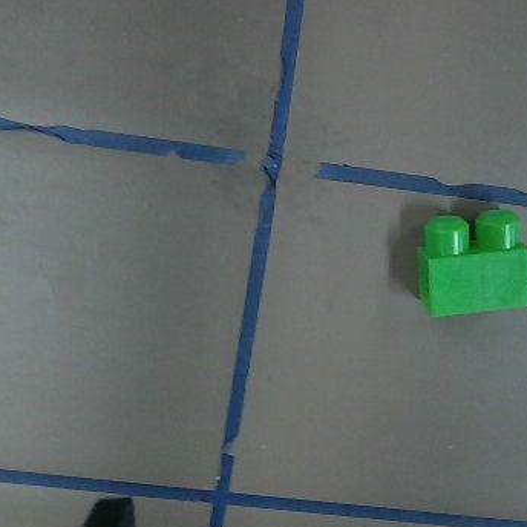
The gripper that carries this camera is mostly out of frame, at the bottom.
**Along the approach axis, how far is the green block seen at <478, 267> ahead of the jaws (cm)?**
Looks like 27.2 cm.

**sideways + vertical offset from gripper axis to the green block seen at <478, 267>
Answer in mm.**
Go 97 mm right and 26 mm up.

